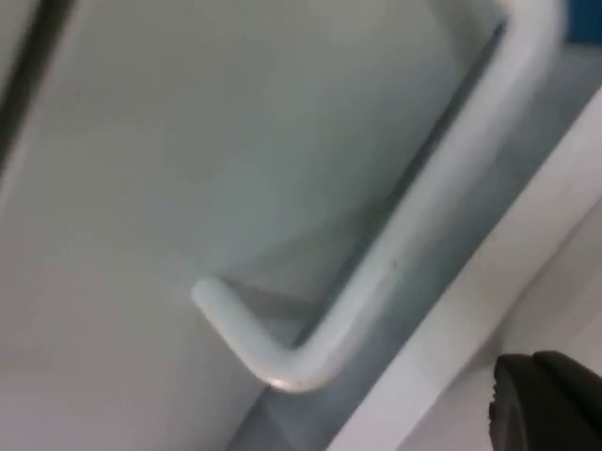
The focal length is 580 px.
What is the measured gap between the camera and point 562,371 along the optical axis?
0.11 metres

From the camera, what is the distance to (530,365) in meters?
0.11

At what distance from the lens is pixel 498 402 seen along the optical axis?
11.6 centimetres

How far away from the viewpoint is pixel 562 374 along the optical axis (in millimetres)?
105

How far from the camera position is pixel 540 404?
95 millimetres

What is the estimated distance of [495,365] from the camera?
0.12 m

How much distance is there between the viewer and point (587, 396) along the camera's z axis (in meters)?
0.10

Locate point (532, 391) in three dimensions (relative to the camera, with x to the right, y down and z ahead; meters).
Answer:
(0.039, 0.026, 0.099)

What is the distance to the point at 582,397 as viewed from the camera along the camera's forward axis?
0.10 metres
